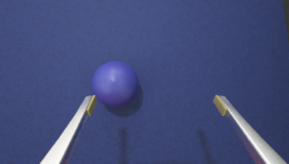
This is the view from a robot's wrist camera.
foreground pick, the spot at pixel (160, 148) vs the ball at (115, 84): ball at (115, 84)
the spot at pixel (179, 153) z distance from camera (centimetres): 18.9
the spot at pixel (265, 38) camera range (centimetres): 24.0
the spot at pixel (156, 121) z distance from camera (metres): 0.192
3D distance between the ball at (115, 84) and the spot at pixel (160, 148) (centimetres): 11.6
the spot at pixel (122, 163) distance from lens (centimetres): 17.8
